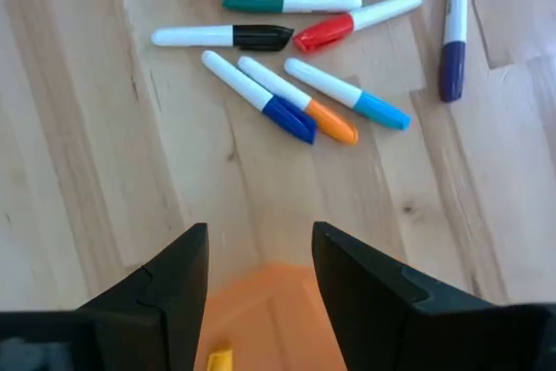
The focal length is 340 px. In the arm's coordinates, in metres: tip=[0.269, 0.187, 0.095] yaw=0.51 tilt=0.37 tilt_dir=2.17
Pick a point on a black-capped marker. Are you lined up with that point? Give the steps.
Black-capped marker: at (263, 37)
Going straight down, the gripper lands at: (257, 216)
Error right in the image ≈ 0.002 m
Error up in the image ≈ 0.111 m
Image right, in the arm's axes = (cos(yaw), sin(yaw)) = (cos(0.51), sin(0.51)) = (0.873, 0.488)
Image up, in the arm's axes = (-sin(yaw), cos(yaw)) = (-0.488, 0.873)
Move = error right × image right + error up × image up = 0.002 × (0.873, 0.488) + 0.111 × (-0.488, 0.873) = (-0.052, 0.098) m
Goal = tip + move = (0.269, 0.187) + (-0.052, 0.098) = (0.217, 0.285) m
Distance to move = √((-0.052)² + 0.098²) = 0.111 m
Lined up (within 0.02 m)? 0.111 ≥ 0.02, so no
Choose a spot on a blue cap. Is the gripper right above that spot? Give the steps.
Blue cap: at (281, 111)
Going straight down, the gripper lands at: (257, 216)
Error right in the image ≈ 0.013 m
Error up in the image ≈ 0.065 m
Image right, in the arm's axes = (cos(yaw), sin(yaw)) = (cos(0.51), sin(0.51)) = (0.873, 0.488)
Image up, in the arm's axes = (-sin(yaw), cos(yaw)) = (-0.488, 0.873)
Move = error right × image right + error up × image up = 0.013 × (0.873, 0.488) + 0.065 × (-0.488, 0.873) = (-0.020, 0.063) m
Goal = tip + move = (0.269, 0.187) + (-0.020, 0.063) = (0.249, 0.250) m
Distance to move = √((-0.020)² + 0.063²) = 0.066 m
Lined up (within 0.02 m)? 0.066 ≥ 0.02, so no
